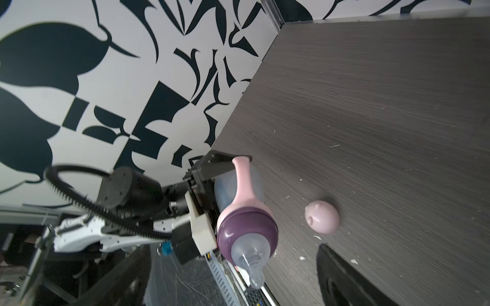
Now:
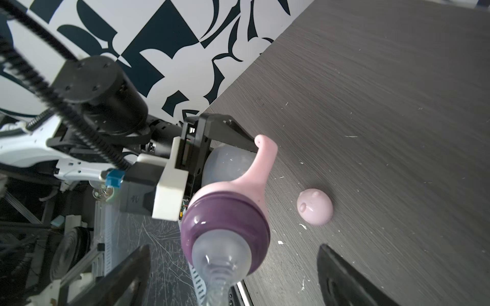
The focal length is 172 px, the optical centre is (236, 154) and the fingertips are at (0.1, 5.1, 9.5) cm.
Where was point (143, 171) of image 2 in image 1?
[180, 233]
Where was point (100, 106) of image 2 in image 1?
[127, 202]
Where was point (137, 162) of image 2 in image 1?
[173, 230]
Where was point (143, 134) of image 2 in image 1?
[163, 202]
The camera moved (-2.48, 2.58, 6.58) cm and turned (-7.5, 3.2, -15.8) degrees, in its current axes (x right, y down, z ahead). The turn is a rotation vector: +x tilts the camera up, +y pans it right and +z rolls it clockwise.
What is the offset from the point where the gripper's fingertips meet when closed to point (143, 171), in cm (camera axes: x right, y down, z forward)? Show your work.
Match in image 1: (180, 233)
Lens distortion: small, but non-square pixels can throw off triangulation
Depth ≈ 13.8 cm
Right of the camera = (x − centre x) × depth ÷ focal length = (143 − 236) × 13.8 ÷ 172 = -7.5 cm
Down from the camera = (y − centre y) × depth ÷ focal length = (171 − 154) × 13.8 ÷ 172 = 1.4 cm
From the fingertips = (right, down, depth) − fingertips = (-7.5, 1.4, 13.8) − (0.1, 5.1, 9.5) = (-7.6, -3.7, 4.3) cm
Between the fingers? no
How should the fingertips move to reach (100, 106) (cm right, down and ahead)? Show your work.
Match in image 1: (127, 202)
Lens distortion: small, but non-square pixels can throw off triangulation
Depth ≈ 16.5 cm
Right of the camera ≈ -13.0 cm
Down from the camera ≈ -4.3 cm
From the fingertips = (right, down, depth) − fingertips = (-13.0, -4.3, 16.5) − (0.1, 5.1, 9.5) = (-13.1, -9.4, 7.0) cm
Between the fingers? no
